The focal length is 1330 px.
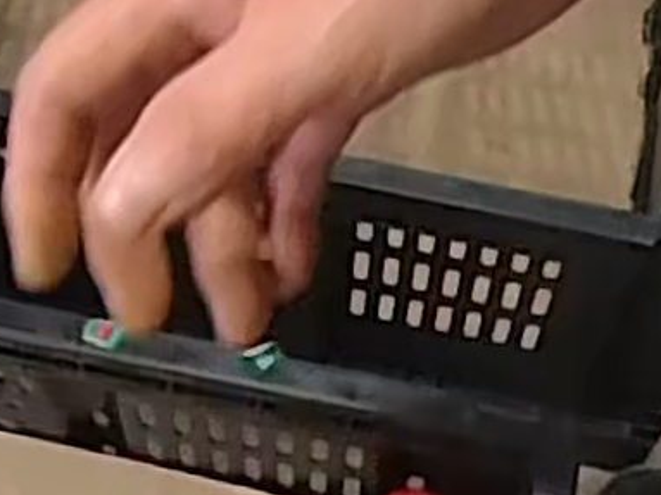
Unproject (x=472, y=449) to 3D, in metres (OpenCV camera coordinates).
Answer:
(0.056, 0.080, 0.528)

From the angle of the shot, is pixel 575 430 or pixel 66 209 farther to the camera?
pixel 575 430

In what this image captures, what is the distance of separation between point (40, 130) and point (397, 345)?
1.471 ft

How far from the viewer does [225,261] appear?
316 millimetres

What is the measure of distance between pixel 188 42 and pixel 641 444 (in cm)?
51.6

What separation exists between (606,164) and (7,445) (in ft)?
1.471

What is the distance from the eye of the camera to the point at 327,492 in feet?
1.965

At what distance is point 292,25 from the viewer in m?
0.246

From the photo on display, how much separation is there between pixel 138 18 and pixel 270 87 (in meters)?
0.039

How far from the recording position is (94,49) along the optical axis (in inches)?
10.86

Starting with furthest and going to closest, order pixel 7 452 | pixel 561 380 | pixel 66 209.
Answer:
pixel 561 380 → pixel 7 452 → pixel 66 209

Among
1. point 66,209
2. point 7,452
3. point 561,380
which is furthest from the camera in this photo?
point 561,380

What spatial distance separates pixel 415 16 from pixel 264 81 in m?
0.031

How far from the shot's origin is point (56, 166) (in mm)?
288

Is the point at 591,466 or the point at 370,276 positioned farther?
the point at 591,466

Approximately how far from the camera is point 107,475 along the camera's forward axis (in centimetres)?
60.7

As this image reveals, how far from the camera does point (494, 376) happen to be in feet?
2.338

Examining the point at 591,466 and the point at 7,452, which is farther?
the point at 591,466

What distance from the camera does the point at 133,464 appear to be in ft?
1.994

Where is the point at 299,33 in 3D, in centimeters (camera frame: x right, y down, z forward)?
(-0.6, -4.0, 24.6)

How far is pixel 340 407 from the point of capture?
52.1 cm

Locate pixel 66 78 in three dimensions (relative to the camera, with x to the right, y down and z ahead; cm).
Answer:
(-5.6, -3.6, 28.0)
